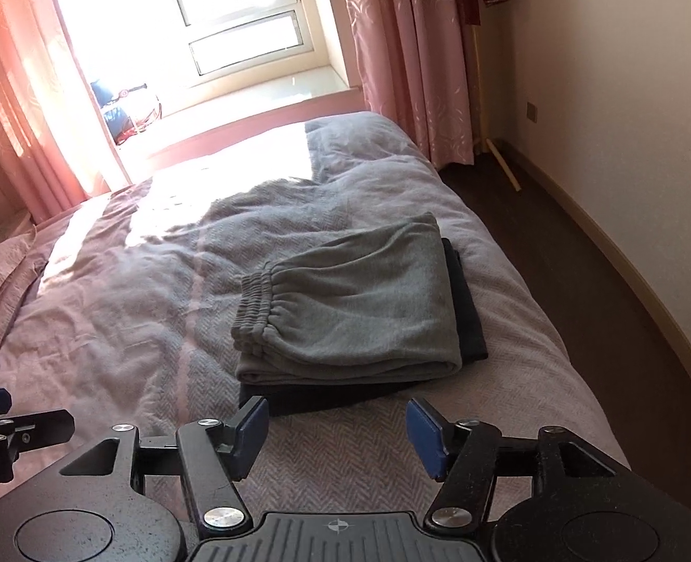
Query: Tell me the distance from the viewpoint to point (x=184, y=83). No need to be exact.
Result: approximately 218 cm
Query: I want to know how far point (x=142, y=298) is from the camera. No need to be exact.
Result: approximately 72 cm
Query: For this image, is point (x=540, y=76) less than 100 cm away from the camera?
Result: no
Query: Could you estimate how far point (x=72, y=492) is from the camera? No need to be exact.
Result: approximately 5 cm
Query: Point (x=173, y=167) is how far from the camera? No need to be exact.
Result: approximately 120 cm
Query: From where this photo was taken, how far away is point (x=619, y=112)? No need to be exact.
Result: approximately 102 cm
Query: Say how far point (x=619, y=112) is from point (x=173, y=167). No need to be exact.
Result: approximately 158 cm
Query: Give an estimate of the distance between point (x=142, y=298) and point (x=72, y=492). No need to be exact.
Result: approximately 77 cm
